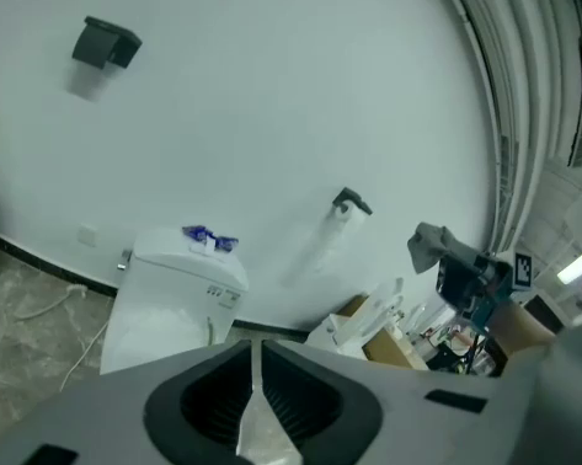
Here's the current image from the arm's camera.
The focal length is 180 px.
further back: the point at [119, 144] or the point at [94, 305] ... the point at [94, 305]
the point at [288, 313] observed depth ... 1300 mm
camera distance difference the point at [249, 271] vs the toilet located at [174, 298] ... 464 mm
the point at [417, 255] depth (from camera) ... 304 mm
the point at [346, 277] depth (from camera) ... 1311 mm
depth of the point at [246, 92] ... 548 mm
